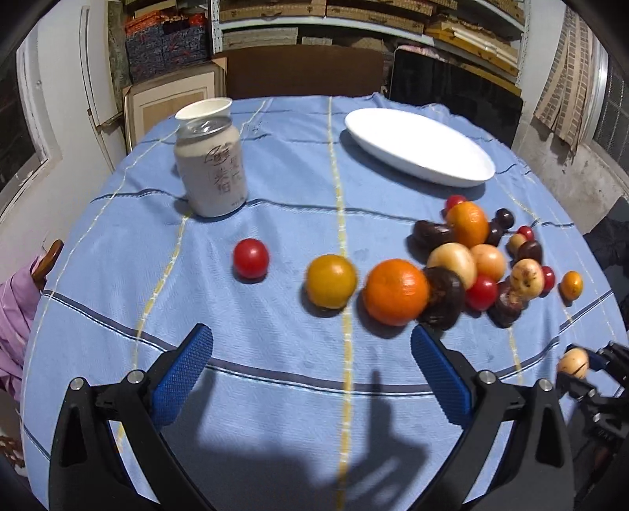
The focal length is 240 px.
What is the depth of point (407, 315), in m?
0.143
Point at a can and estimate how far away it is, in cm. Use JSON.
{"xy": [208, 149], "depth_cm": 17.1}
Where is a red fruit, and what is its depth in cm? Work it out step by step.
Position in the image: (250, 252)
Opposite edges: (251, 238), (251, 278)
Apparent span = 278 - 238 = 40 px
True span ≈ 3.0 cm
Depth = focal length × true span / apparent span = 240 × 3.0 / 40 = 18.0 cm
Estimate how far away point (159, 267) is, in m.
0.186
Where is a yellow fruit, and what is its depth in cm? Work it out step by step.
Position in the image: (330, 275)
Opposite edges: (331, 254), (331, 308)
Apparent span = 308 - 254 = 54 px
True span ≈ 3.6 cm
Depth = focal length × true span / apparent span = 240 × 3.6 / 54 = 16.0 cm
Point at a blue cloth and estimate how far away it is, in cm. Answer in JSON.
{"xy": [256, 432], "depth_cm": 11.6}
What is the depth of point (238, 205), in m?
0.231
